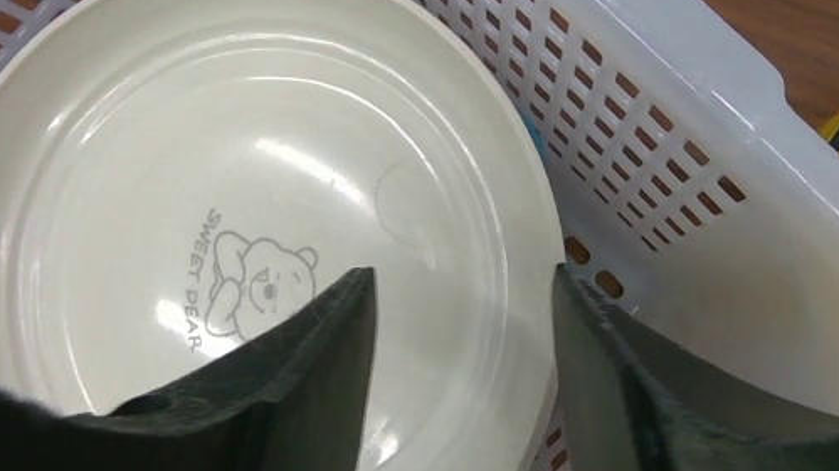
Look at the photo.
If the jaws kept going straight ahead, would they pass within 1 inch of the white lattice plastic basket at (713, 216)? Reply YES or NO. NO
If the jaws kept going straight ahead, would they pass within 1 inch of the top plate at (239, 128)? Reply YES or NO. NO
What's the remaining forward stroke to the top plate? 2.7 inches
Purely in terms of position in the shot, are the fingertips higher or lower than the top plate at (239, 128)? lower
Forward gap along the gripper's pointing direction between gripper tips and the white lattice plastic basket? 0.6 inches
